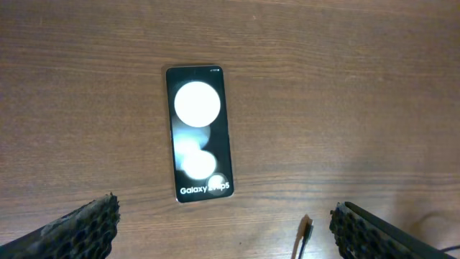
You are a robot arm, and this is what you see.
Prompt: The phone located at [197, 103] — how wide is it in reality (cm)?
Response: 7.1

Prompt: Please estimate the real-world length of the phone located at [197, 103], taking its longest visible dimension. Give it in cm.
Response: 16.5

